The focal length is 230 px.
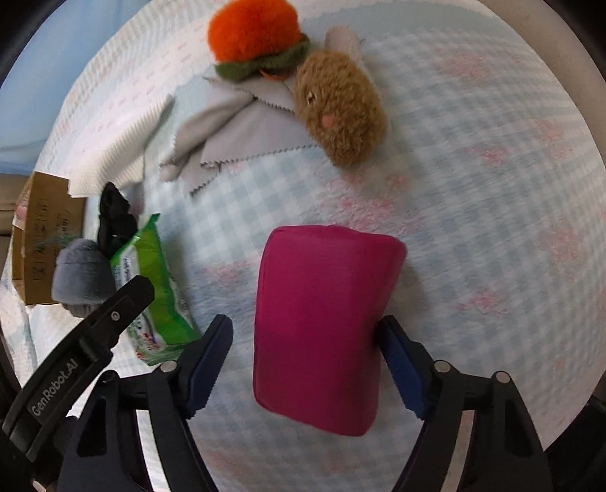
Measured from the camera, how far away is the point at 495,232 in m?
0.101

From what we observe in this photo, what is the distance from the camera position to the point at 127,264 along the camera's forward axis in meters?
0.143

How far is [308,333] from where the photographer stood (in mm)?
109

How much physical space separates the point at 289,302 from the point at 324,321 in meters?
0.021

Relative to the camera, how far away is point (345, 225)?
0.128 meters

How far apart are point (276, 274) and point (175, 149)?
13.0 centimetres

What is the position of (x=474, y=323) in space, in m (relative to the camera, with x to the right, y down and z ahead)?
(0.102, 0.041, 0.106)

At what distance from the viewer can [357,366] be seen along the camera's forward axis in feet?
0.329

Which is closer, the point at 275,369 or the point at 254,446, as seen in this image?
the point at 275,369

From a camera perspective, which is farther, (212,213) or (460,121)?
(212,213)

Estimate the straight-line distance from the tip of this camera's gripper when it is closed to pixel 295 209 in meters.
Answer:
0.064

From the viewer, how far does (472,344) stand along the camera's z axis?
4.19 inches

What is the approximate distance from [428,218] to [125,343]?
0.321 meters

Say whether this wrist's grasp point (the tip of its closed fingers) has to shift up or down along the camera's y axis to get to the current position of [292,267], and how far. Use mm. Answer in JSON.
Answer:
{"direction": "up", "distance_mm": 30}

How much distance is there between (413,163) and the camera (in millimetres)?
113

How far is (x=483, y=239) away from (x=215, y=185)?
0.179 metres

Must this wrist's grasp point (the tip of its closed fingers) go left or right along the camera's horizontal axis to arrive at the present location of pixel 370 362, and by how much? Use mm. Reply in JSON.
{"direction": "right", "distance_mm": 32}

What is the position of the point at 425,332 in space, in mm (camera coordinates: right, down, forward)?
(70, 45, 116)

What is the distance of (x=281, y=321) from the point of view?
0.115m

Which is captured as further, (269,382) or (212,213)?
(212,213)

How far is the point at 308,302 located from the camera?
0.110 m

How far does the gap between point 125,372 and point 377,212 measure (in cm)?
34.1

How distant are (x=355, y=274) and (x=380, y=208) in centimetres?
4.4

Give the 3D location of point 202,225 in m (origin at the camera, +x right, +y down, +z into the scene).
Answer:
(-0.075, -0.022, 0.159)

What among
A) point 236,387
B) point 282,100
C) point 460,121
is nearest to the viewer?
point 460,121

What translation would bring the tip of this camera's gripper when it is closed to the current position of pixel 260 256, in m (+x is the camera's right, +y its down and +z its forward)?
(-0.028, -0.036, 0.015)

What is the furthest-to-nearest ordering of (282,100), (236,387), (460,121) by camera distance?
(236,387) > (282,100) > (460,121)
